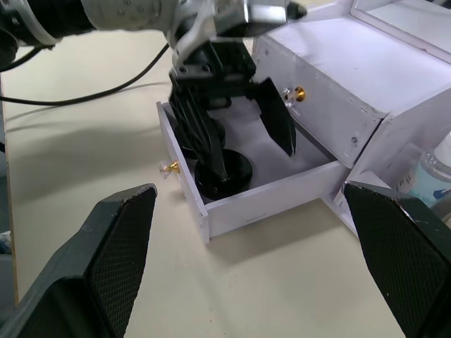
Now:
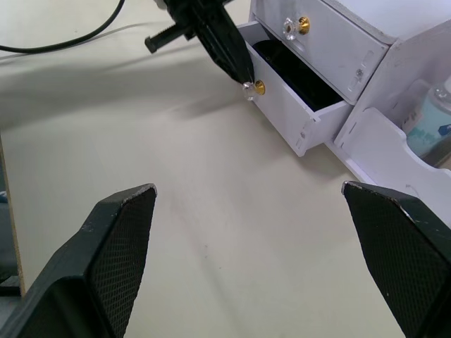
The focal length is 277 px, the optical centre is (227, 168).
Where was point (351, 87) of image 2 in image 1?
[348, 153]
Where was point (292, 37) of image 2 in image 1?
[290, 104]
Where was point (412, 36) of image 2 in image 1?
[401, 112]
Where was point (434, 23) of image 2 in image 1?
[419, 100]
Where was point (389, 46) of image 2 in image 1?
[380, 119]
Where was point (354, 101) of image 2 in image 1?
[351, 165]
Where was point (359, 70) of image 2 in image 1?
[353, 138]
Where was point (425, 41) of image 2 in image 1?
[413, 115]
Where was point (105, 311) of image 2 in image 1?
on the gripper
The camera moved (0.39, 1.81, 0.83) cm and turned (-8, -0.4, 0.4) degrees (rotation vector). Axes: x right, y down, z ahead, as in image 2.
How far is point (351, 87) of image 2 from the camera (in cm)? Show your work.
Match in image 1: (348, 153)
Lens distortion: small
With the camera's turn undone = (348, 153) rotated by (8, 0.4, -0.4) degrees = (352, 113)
Parallax in y = 113 - 87 = 26 px
Pixels from centre = 113 - 168 = -55 px
Depth = (focal length * move down - pixels from centre * move ahead) / parallax = (277 * 1.81 - (-55) * 0.83) / 26 = (501.37 - (-45.65)) / 26 = 547.02 / 26 = 21.0 cm
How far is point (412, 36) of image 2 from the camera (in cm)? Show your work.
Match in image 1: (401, 112)
Lens distortion: small
With the camera's turn undone = (401, 112) rotated by (8, 0.4, -0.4) degrees = (410, 69)
Parallax in y = 69 - 36 = 33 px
Pixels from centre = 69 - 168 = -99 px
Depth = (focal length * move down - pixels from centre * move ahead) / parallax = (277 * 1.81 - (-99) * 0.83) / 33 = (501.37 - (-82.17)) / 33 = 583.54 / 33 = 17.7 cm
